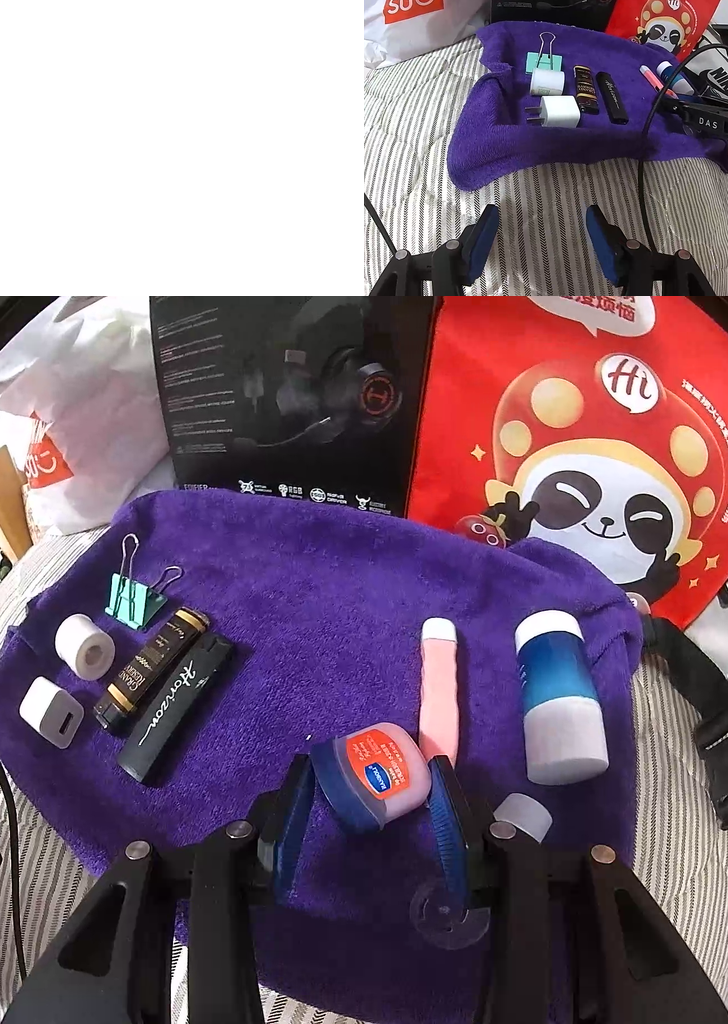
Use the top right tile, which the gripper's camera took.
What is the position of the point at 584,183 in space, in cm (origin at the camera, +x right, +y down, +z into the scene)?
(3.3, 2.9, 15.1)

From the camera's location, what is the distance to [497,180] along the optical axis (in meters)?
0.142

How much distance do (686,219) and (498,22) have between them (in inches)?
13.41

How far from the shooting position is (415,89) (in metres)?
0.177

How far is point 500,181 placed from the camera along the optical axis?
141mm

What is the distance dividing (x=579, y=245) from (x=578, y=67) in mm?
198

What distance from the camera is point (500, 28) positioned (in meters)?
0.203

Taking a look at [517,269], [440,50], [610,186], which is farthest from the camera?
[440,50]

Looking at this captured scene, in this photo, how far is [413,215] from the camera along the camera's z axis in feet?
0.364

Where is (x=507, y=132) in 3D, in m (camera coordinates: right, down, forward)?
(-0.025, -0.011, 0.119)

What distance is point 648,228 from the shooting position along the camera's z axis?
138 mm

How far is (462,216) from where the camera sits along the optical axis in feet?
0.395

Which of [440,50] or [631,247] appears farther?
[440,50]

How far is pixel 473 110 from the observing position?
12.9 cm

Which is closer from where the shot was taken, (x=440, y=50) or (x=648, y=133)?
(x=648, y=133)

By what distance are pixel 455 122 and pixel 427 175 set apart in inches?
2.25

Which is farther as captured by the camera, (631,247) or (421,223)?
(421,223)

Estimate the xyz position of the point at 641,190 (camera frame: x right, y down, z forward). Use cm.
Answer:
(9.0, 3.9, 15.6)

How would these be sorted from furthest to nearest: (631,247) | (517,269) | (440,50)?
(440,50) → (517,269) → (631,247)

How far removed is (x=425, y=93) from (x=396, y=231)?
15.1 cm

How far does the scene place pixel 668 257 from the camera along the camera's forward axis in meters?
0.059

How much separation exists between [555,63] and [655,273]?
0.707 feet

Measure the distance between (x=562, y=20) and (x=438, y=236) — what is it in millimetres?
343
